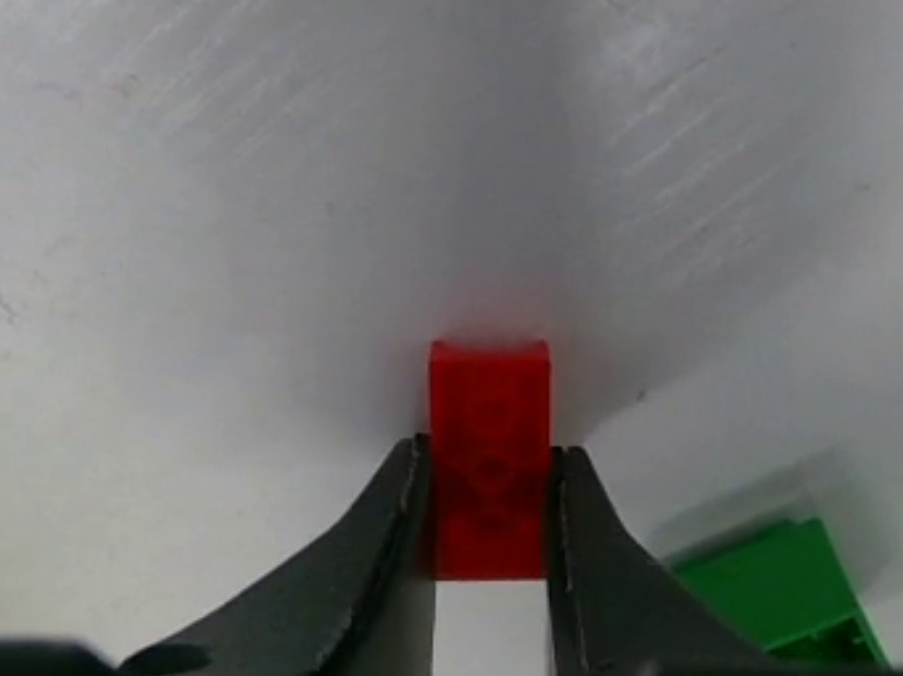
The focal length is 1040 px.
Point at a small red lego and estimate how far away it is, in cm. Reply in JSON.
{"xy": [492, 397], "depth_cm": 13.8}
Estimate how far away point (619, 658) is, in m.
0.074
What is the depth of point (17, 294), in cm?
13.0
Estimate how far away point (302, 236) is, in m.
0.130
